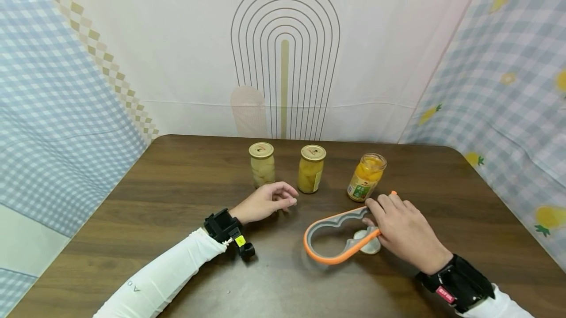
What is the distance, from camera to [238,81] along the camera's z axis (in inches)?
21.50

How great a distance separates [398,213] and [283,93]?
41.7 centimetres

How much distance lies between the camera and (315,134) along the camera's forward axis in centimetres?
69.5

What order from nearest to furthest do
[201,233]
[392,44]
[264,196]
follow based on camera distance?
1. [201,233]
2. [264,196]
3. [392,44]

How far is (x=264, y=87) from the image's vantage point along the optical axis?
561mm

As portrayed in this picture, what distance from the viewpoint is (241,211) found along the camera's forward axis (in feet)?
1.329

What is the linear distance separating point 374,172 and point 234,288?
377mm

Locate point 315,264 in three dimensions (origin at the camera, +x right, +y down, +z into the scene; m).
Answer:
(0.067, 0.231, 0.417)

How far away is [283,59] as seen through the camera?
500 millimetres

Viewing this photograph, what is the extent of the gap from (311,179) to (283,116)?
0.786ft

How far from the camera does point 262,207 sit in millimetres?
414

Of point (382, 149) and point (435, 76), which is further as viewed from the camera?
point (382, 149)

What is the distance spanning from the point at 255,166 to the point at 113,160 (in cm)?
44.8

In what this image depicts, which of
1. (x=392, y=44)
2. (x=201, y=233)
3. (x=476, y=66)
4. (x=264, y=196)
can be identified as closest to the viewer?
(x=201, y=233)

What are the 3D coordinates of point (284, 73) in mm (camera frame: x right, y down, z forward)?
(9, -237, 528)

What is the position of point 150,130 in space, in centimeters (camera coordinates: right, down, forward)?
(-42.6, -10.4, 69.0)

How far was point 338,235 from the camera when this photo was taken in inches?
17.97

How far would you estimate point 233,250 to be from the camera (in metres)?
0.431

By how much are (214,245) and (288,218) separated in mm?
181

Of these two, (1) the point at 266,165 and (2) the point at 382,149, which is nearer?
(1) the point at 266,165

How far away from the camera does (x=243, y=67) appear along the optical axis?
0.519m

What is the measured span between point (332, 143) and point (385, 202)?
0.368 meters

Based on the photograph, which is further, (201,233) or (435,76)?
(435,76)
